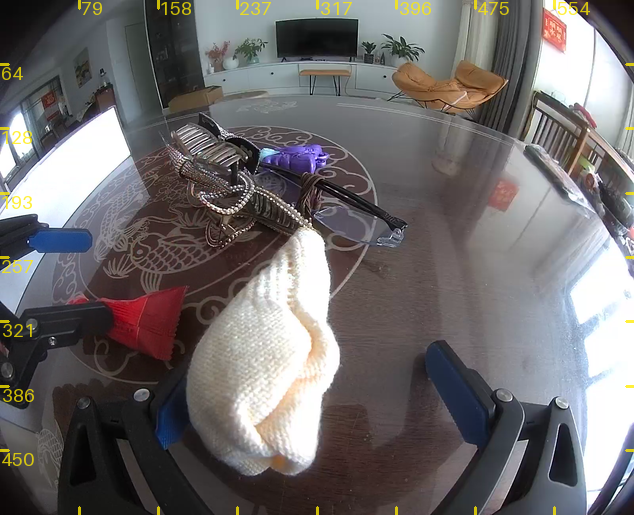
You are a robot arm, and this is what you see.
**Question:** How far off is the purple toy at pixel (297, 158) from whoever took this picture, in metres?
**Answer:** 0.180m

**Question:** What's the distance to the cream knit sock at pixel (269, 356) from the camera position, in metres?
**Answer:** 0.064m

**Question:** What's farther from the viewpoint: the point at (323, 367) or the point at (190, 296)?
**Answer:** The point at (190, 296)

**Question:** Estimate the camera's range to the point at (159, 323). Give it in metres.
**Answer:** 0.102m

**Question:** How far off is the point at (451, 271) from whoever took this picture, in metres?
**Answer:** 0.144m

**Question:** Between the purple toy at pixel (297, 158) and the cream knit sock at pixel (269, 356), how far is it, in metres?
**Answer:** 0.163m

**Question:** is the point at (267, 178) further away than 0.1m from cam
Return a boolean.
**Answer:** True

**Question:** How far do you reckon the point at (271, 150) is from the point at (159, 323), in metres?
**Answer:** 0.169m

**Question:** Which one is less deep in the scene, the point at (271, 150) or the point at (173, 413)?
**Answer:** The point at (173, 413)

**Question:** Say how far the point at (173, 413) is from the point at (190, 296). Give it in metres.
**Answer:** 0.082m

